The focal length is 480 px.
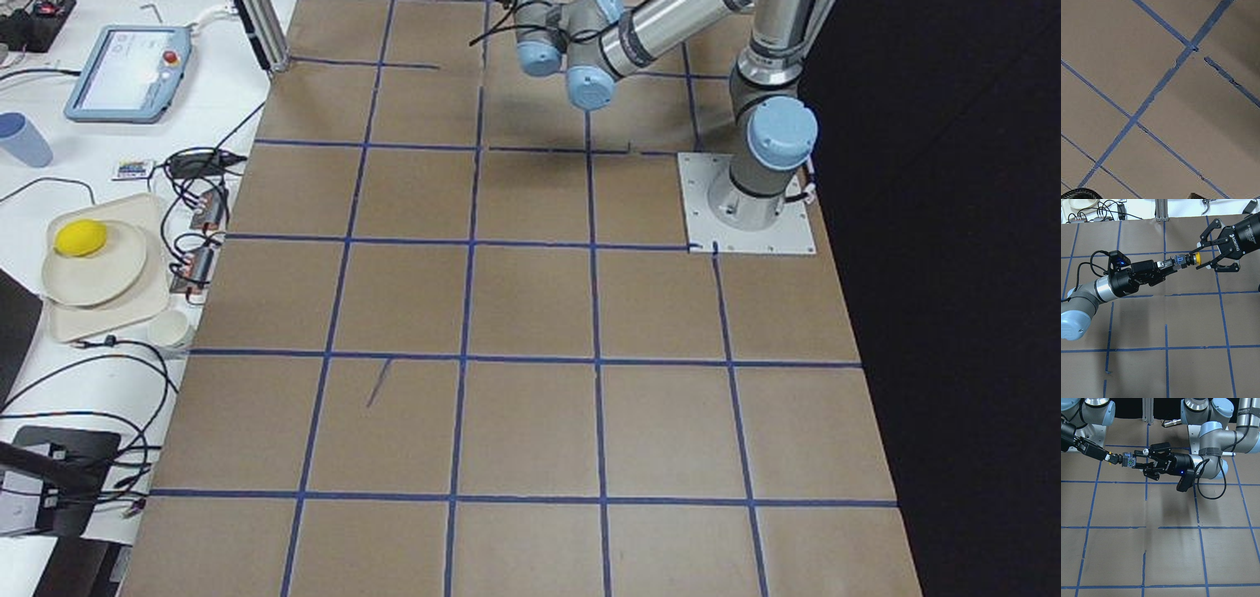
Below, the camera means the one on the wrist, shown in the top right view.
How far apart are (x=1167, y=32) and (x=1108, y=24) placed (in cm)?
9.9

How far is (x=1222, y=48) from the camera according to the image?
0.59 meters

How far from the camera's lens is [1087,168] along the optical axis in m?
1.07

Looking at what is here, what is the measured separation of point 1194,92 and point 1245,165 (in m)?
0.15

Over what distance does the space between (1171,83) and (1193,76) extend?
47 mm

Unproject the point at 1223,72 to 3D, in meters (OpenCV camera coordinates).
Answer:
(0.080, -0.035, 0.619)

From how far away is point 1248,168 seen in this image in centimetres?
73.1

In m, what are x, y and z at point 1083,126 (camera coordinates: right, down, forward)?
(-0.148, 0.053, 0.935)

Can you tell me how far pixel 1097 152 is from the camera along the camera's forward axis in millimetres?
982

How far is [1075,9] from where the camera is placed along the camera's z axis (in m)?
0.70

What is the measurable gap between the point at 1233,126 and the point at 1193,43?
0.469 feet

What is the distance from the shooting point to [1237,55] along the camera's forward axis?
23.00 inches

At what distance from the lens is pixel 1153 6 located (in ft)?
2.00

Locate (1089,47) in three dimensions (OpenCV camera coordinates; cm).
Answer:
(-10.6, -7.8, 74.3)

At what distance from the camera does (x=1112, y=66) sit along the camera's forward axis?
74.6 cm

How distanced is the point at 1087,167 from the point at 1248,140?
48.4 centimetres

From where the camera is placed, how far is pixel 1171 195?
93.3 cm
